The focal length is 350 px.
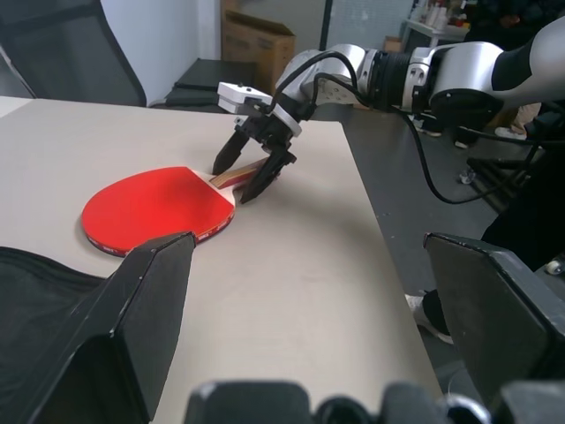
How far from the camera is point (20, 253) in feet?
1.023

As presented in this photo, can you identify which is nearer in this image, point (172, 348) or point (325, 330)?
point (172, 348)

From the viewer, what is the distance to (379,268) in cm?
35.2

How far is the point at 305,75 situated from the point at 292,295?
24.8 centimetres

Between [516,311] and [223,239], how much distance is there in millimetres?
319

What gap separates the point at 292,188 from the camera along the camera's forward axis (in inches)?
17.92

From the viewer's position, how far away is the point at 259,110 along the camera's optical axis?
39.6cm

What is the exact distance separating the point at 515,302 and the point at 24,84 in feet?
3.006

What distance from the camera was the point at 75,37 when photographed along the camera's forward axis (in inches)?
33.29

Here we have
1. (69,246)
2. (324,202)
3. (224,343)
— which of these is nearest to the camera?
(224,343)

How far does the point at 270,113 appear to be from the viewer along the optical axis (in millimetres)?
401

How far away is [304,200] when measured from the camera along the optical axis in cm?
43.7

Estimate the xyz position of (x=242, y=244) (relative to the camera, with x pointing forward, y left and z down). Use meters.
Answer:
(0.363, 0.041, 0.032)

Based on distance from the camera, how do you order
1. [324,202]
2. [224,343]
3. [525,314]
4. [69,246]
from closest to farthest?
[525,314]
[224,343]
[69,246]
[324,202]

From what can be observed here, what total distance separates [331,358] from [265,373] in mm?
52

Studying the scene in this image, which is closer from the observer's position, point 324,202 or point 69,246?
point 69,246

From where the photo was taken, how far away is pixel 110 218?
36.1cm

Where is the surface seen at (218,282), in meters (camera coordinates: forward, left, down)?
(0.317, 0.058, 0.062)

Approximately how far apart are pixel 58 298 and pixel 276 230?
0.210m

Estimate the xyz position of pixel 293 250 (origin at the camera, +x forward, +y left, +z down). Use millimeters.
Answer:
(363, -12, 38)

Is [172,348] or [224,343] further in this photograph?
[224,343]

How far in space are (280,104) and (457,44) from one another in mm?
189

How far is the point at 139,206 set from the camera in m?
0.384
